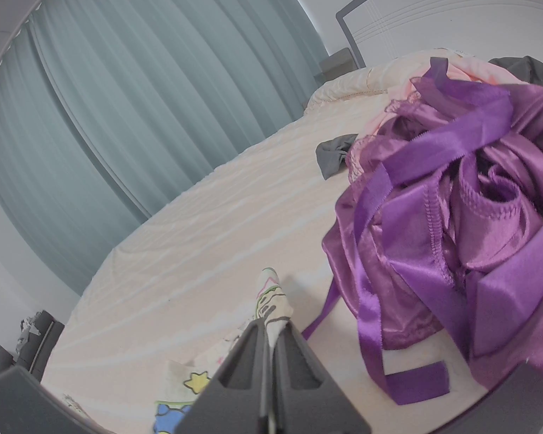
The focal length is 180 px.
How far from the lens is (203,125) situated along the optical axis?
3.413ft

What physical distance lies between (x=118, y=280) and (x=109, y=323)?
0.21 metres

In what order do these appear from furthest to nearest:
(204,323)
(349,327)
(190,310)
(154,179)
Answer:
(154,179) → (190,310) → (204,323) → (349,327)

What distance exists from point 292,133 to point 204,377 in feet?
2.23

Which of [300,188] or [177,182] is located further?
[177,182]

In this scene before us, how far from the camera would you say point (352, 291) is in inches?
3.87

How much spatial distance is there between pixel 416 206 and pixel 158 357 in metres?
0.26

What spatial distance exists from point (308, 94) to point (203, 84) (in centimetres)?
72.7

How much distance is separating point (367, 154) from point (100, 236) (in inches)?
71.27

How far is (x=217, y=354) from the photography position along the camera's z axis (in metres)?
0.12

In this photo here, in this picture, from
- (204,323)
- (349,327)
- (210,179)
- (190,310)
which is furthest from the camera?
(210,179)

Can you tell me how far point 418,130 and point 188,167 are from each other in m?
1.25

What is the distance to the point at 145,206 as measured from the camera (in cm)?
116.5

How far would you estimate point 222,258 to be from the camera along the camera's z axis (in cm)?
23.8

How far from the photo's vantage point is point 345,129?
14.95 inches

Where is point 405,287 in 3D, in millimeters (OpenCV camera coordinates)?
(77, 39, 86)

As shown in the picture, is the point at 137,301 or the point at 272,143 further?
the point at 272,143

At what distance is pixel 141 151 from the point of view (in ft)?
3.31

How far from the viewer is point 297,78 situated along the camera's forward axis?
110.7 cm

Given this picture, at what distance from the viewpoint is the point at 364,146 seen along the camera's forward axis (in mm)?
121

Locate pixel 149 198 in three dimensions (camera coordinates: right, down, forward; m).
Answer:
(-0.872, -0.140, 1.148)

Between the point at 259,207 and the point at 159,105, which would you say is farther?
the point at 159,105

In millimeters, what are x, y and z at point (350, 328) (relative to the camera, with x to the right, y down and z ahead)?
(50, 69, 98)
